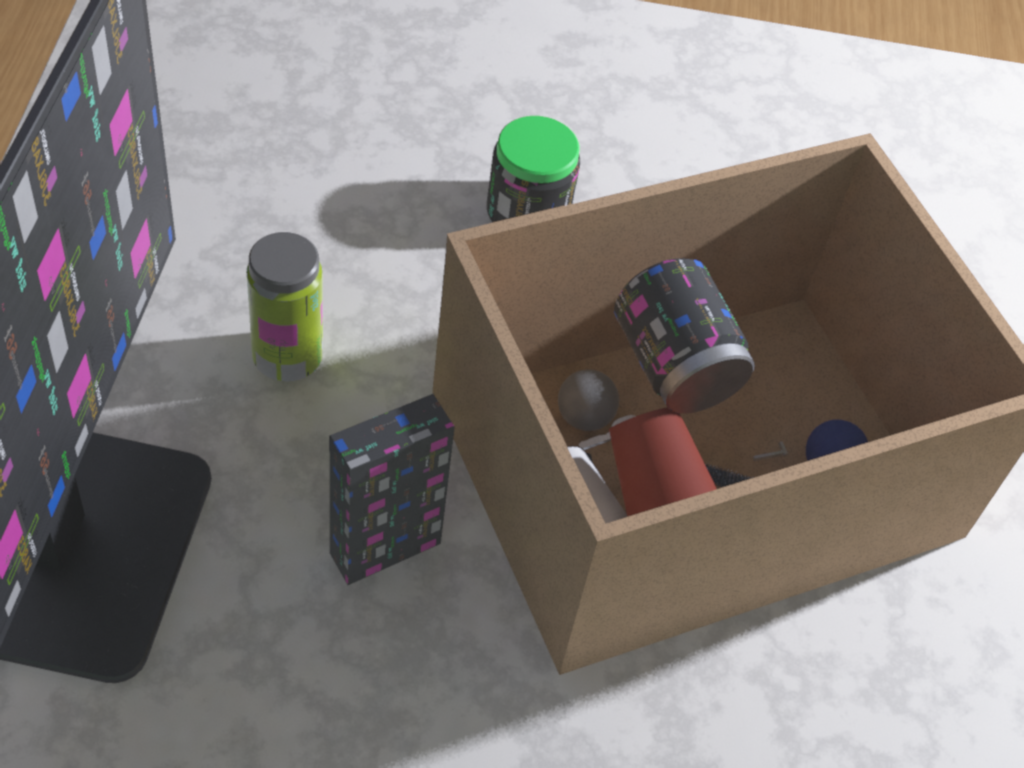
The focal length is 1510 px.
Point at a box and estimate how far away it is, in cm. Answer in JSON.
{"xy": [388, 487], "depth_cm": 117.3}
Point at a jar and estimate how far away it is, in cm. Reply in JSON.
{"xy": [285, 306], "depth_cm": 128.9}
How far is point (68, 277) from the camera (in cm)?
107.7
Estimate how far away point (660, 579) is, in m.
1.160
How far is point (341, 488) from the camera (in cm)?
116.4
